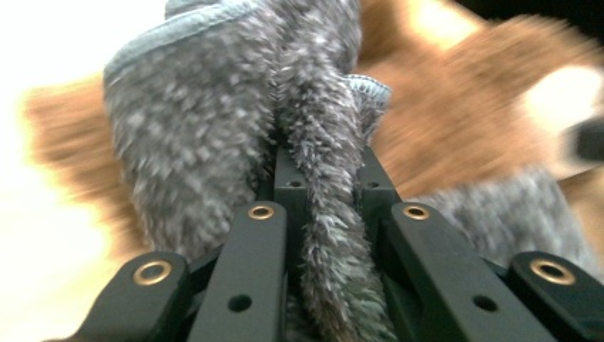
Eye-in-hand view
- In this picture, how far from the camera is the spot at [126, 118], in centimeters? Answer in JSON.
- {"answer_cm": 10.3}
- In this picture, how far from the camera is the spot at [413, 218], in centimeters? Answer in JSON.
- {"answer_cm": 7.3}
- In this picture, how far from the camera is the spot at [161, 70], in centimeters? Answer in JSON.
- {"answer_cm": 10.2}
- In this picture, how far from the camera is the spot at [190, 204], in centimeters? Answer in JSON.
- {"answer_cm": 10.2}
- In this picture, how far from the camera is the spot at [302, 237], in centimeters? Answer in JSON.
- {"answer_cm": 8.4}
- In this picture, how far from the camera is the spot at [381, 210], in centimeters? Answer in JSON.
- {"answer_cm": 8.5}
